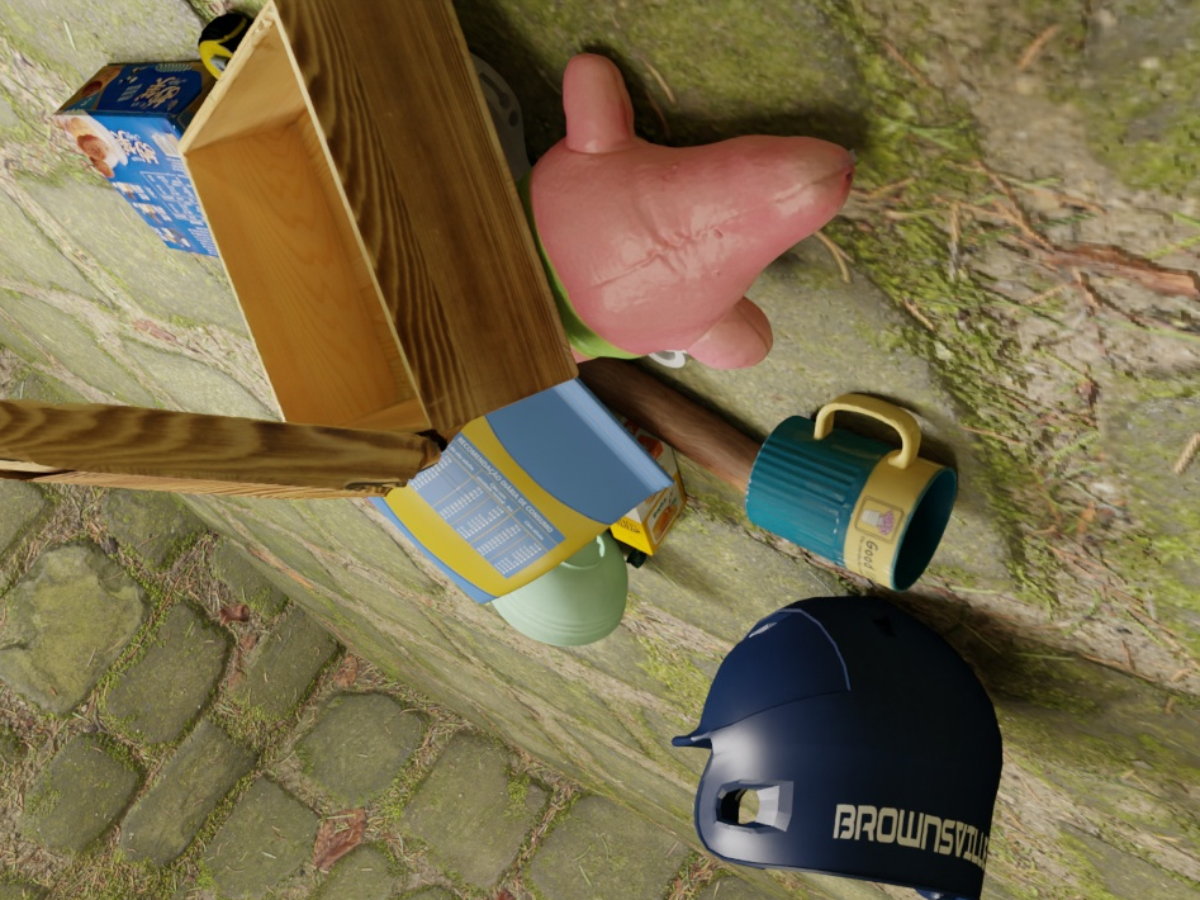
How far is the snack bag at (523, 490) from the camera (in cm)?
88.6
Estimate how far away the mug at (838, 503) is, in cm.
72.9
